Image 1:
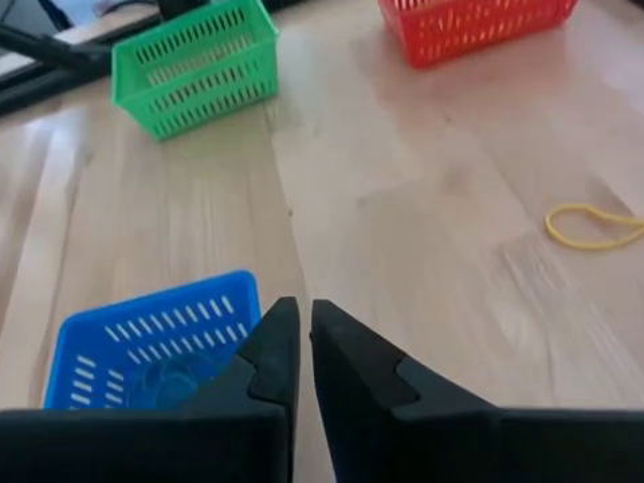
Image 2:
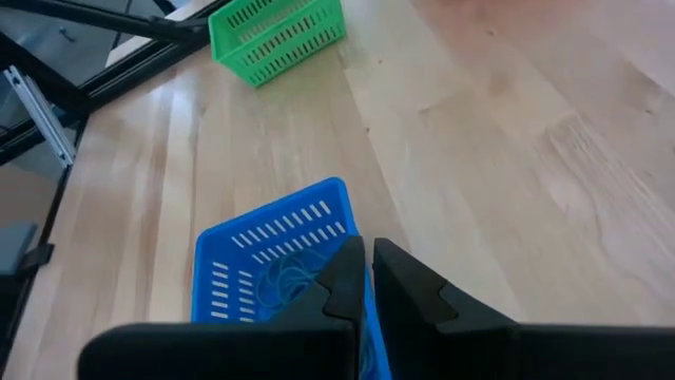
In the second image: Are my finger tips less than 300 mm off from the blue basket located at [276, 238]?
Yes
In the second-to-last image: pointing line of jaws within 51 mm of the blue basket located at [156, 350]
No
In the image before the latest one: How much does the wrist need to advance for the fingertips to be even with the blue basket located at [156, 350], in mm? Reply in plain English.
Estimated 123 mm.
